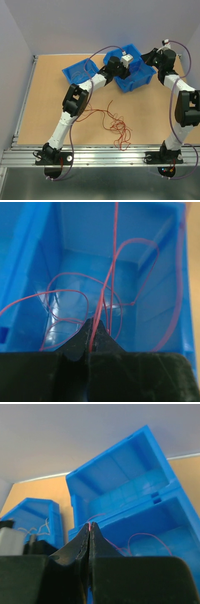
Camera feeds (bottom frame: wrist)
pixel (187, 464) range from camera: 0.355 metres.
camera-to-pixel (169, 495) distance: 0.226 metres.
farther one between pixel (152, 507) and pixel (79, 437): Pixel (79, 437).
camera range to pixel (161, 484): 0.360 metres.
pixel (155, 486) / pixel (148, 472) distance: 0.043 metres.
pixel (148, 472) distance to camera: 0.390 metres.
